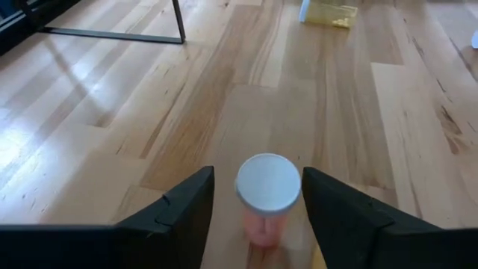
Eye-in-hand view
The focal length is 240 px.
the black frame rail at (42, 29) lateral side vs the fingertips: left
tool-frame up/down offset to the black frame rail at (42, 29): 80 millimetres up
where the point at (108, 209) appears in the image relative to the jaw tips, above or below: below
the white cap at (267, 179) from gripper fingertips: 12 millimetres
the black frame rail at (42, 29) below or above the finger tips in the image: above
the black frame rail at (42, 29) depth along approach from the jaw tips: 238 millimetres
